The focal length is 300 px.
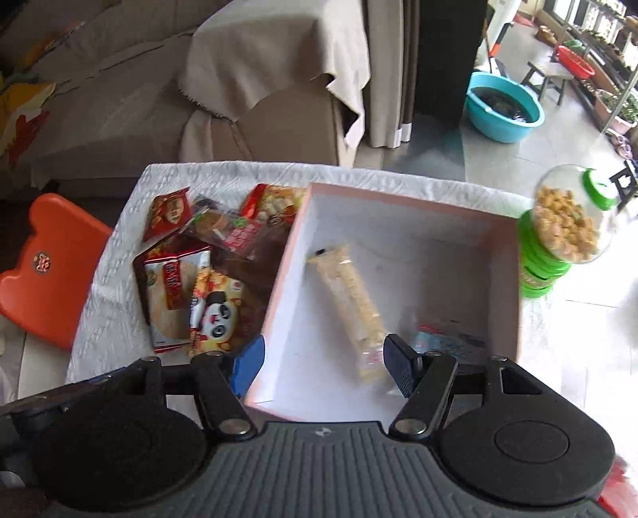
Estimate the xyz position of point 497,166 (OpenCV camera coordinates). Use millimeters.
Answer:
(672, -400, 957)

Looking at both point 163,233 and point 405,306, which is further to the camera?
point 163,233

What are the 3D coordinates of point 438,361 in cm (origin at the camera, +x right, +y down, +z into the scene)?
(3.6, 2.9, 8.5)

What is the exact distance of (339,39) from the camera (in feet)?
1.210

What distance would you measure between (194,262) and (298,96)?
0.390 metres

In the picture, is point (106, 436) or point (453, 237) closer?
point (106, 436)

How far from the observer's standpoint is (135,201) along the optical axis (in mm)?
373

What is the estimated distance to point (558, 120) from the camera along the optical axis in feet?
3.473

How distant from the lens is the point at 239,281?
264 mm

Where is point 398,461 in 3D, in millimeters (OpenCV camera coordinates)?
(14, 37, 47)

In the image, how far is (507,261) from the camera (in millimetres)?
233

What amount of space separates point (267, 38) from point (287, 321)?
437 millimetres

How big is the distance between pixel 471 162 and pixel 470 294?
91.5cm

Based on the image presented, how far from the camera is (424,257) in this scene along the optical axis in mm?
287

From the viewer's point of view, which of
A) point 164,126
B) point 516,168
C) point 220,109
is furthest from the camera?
point 516,168

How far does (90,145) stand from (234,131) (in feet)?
1.751

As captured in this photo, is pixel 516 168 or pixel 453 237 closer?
pixel 453 237

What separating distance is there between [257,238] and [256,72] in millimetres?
350

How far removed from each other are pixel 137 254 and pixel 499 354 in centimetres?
42.5

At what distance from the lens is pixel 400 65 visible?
678 mm

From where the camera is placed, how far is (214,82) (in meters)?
0.466

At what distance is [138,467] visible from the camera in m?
0.039

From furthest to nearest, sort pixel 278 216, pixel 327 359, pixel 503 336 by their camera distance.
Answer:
pixel 278 216, pixel 327 359, pixel 503 336
